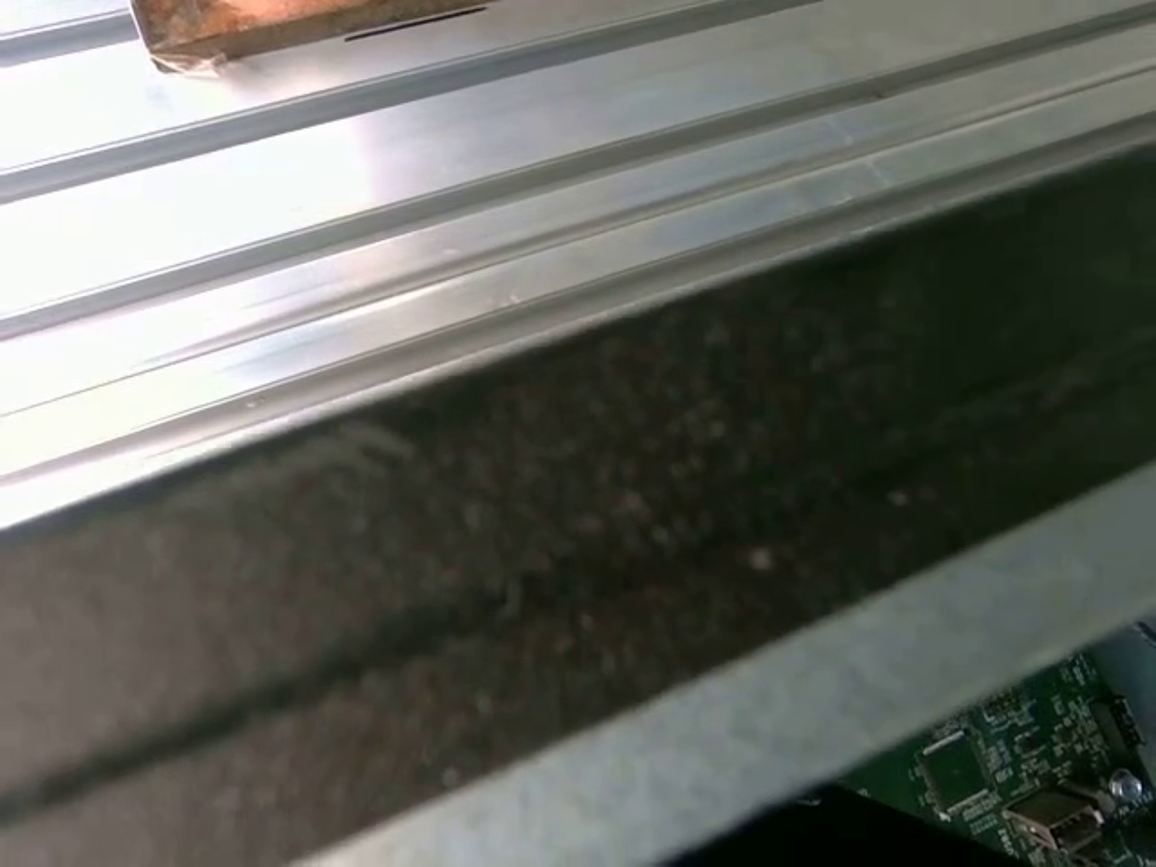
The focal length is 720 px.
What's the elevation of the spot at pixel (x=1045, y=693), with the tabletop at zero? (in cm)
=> approximately 3.4 centimeters
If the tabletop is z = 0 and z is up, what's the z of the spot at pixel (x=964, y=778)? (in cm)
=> approximately 3.5 centimeters
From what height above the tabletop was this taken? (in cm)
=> approximately 20.4 centimeters
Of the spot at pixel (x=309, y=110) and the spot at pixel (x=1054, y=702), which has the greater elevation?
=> the spot at pixel (x=1054, y=702)
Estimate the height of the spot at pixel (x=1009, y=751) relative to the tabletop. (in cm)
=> approximately 3.4 centimeters
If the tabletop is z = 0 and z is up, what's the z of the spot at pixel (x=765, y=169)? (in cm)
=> approximately 0.0 centimeters
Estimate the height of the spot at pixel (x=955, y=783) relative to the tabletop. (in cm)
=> approximately 3.5 centimeters
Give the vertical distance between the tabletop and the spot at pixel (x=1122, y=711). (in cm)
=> approximately 3.7 centimeters
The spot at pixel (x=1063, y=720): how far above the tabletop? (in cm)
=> approximately 3.4 centimeters
